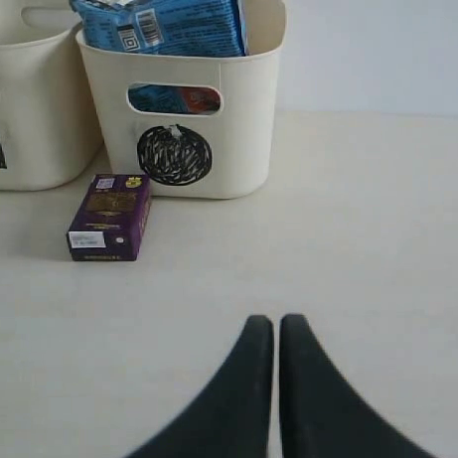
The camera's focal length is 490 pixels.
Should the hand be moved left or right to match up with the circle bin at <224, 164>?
That's left.
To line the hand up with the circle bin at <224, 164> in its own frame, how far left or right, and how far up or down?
The gripper should go 5.0 cm left and 3.9 cm down.
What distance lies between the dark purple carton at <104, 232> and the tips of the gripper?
29.7 cm in a straight line.
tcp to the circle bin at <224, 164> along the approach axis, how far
Roughly 33.5 cm.
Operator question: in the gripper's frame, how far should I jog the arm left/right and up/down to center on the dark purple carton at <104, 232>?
You'd move 13.5 cm left and 7.3 cm down.
